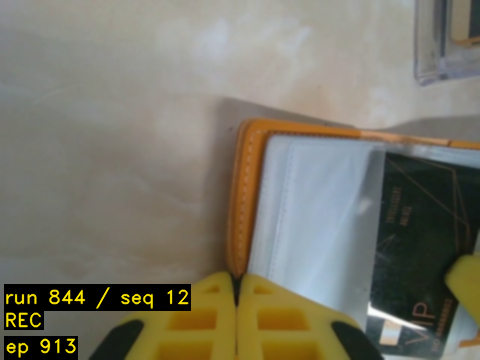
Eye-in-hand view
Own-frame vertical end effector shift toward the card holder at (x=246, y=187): up
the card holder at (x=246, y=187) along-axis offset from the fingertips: 7 millimetres
